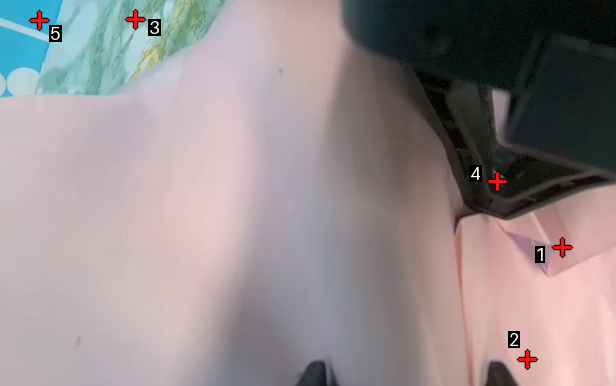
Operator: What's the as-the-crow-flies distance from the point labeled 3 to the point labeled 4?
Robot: roughly 29.2 centimeters
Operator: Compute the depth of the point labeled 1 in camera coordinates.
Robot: roughly 13.0 centimeters
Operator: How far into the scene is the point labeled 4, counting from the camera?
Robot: roughly 10.1 centimeters
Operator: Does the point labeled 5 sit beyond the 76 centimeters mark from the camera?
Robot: no
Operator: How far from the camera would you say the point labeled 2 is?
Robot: roughly 13.3 centimeters
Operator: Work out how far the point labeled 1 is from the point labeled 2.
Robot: roughly 3.4 centimeters
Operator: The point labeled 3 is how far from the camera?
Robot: roughly 32.0 centimeters
